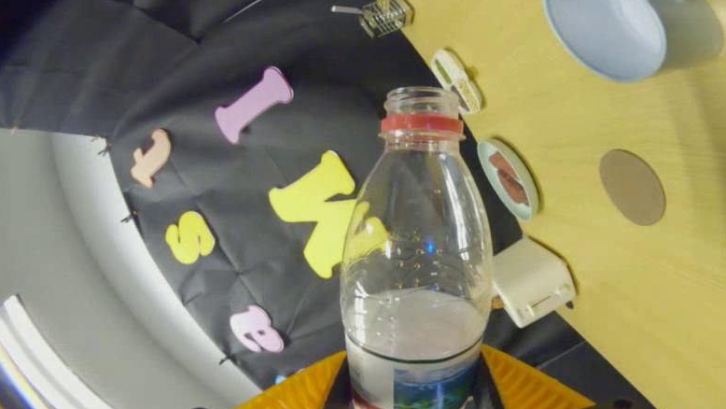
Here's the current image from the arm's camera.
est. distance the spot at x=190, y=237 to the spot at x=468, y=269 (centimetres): 130.0
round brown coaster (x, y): x=632, y=187
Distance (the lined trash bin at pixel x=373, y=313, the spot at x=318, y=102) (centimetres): Not in frame.
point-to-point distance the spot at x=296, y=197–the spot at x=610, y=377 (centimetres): 122.1
